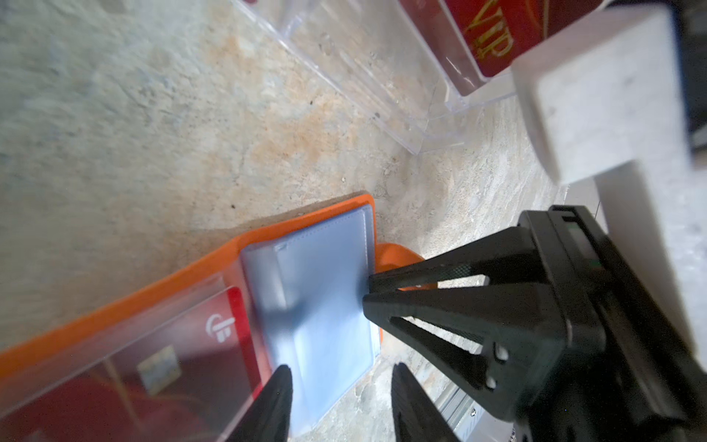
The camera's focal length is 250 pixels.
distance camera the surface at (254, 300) 0.098 m
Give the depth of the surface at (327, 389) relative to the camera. 0.130 m
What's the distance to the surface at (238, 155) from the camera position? 0.089 m
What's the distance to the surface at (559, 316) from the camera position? 0.078 m
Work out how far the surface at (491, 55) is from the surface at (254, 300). 0.143 m
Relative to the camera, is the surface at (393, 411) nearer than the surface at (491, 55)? yes
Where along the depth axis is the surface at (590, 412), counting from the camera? 0.076 m
